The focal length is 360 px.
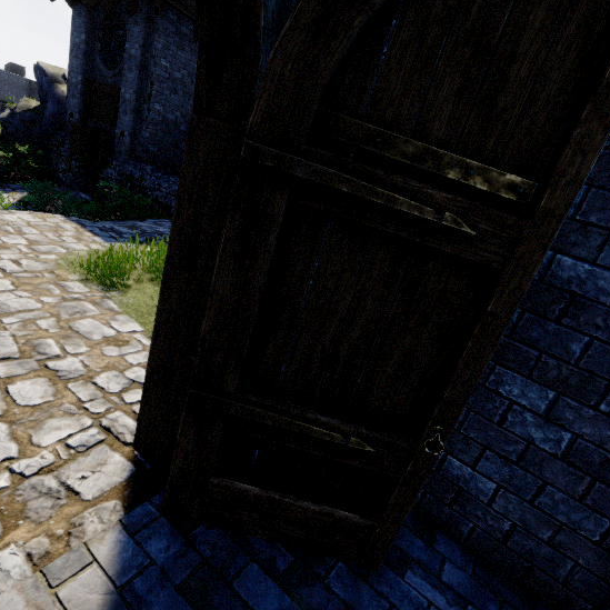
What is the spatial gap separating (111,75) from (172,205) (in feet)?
21.8

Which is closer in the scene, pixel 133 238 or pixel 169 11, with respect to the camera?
pixel 133 238

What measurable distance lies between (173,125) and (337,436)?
15924 millimetres

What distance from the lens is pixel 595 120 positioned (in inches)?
51.0

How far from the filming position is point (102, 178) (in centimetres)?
1482

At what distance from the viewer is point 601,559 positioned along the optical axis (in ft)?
6.67

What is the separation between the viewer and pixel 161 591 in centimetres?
177

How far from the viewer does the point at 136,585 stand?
5.82 feet

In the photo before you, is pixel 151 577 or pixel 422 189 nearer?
pixel 422 189

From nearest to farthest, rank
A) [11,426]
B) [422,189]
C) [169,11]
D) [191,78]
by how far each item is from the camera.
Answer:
[422,189]
[11,426]
[169,11]
[191,78]

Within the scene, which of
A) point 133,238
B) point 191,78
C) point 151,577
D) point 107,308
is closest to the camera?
point 151,577

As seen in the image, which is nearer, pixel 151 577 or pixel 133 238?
pixel 151 577

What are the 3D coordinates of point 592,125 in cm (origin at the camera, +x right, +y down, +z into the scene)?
(109, -68, 130)

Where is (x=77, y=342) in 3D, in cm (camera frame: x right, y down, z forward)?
(-216, 36, 349)

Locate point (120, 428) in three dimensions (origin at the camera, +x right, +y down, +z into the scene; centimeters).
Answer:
(-135, 91, 267)

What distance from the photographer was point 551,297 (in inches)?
79.4

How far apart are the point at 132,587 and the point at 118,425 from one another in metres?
1.18

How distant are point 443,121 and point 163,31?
50.9 feet

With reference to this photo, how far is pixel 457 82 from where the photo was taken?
53.9 inches

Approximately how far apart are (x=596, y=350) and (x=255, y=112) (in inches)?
85.1

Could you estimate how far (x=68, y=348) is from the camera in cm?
338

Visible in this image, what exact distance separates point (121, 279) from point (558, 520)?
17.0 feet

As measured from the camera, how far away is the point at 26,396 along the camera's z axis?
2711mm
